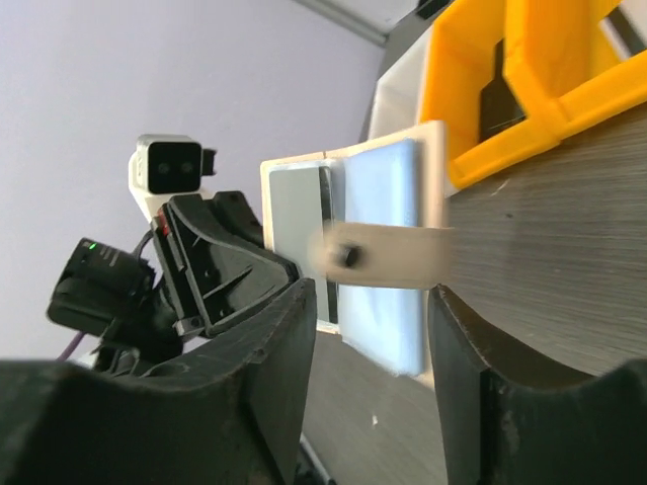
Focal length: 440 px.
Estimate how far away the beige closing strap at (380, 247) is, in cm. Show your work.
Real size: about 2.0 cm
Edges: (379, 287), (382, 226)
Apparent size = sqrt((382 - 379)^2 + (287 - 226)^2) = 61 px
Distance from the camera = focal length * real size / apparent size = 440 * 2.0 / 61 = 14.4 cm
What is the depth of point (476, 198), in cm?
44.6
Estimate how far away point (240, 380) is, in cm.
6.9
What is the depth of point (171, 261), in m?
0.307
